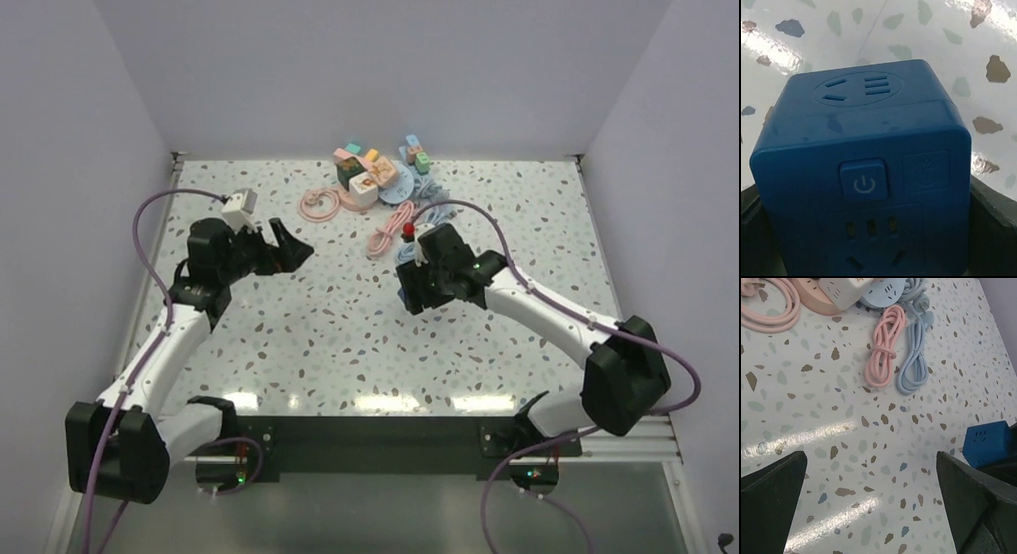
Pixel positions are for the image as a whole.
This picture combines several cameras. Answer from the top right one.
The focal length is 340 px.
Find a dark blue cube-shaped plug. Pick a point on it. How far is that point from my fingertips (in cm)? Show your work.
Where the fingertips would meet: at (873, 170), depth ≈ 14.9 cm
Dark blue cube-shaped plug: at (866, 177), depth ≈ 8.8 cm
Forward = object depth - fingertip depth = 8.8 - 14.9 = -6.1 cm
Right of the fingertips ≈ -0.1 cm
Down from the fingertips ≈ -0.6 cm
Straight-line distance = √(forward² + right² + down²) = √((-6.1)² + (-0.1)² + (-0.6)²) = 6.1 cm
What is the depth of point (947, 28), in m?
0.219
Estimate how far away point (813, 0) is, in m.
0.222
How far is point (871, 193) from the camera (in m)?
0.090
